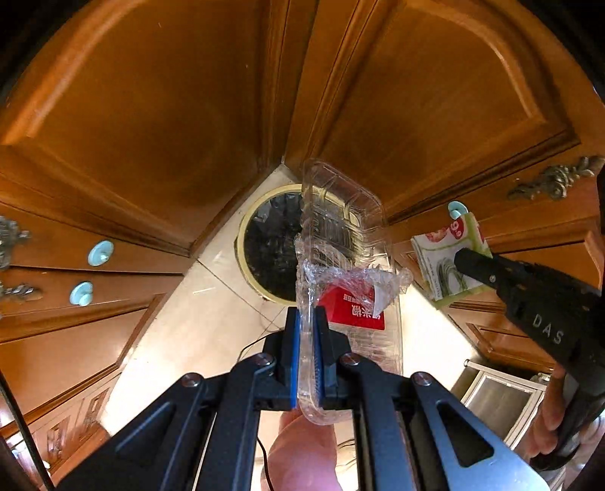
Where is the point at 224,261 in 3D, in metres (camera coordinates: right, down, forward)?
(-0.222, 0.016, 0.644)

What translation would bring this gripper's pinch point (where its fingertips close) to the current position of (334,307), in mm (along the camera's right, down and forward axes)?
(20, -4, 7)

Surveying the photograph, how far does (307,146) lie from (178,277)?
46.3 cm

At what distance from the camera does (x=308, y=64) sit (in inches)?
10.27

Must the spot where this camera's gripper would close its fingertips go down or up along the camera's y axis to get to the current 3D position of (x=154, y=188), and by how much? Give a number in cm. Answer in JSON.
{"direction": "up", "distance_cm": 12.1}

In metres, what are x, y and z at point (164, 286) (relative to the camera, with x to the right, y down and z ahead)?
(-0.339, 0.077, 0.502)

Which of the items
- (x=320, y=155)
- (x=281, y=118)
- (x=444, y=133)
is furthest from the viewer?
(x=320, y=155)

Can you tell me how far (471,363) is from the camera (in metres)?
0.728

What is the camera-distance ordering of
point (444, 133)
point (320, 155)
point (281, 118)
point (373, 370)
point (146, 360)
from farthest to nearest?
point (146, 360) → point (320, 155) → point (281, 118) → point (444, 133) → point (373, 370)

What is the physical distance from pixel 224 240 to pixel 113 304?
384 millimetres

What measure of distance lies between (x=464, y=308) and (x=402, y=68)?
68.9 centimetres

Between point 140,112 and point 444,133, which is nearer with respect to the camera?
point 140,112

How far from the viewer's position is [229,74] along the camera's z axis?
0.189 meters

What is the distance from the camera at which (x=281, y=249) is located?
0.513 metres

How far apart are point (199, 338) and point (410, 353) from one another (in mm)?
701

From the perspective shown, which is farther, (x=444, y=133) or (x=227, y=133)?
(x=227, y=133)

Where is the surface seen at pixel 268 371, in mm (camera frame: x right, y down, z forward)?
(-12, 42, 77)

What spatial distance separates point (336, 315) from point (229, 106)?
0.278 m

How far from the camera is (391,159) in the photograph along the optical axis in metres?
0.340

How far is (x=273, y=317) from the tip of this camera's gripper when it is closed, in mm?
552

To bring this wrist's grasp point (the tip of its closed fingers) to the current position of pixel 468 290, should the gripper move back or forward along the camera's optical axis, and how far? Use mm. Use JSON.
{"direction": "forward", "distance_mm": 49}

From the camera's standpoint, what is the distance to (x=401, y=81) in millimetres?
201

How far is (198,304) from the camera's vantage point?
2.045 feet

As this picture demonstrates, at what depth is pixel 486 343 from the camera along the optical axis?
0.634 m

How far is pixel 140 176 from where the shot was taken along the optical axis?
204 mm

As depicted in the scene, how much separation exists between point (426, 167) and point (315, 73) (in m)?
0.222
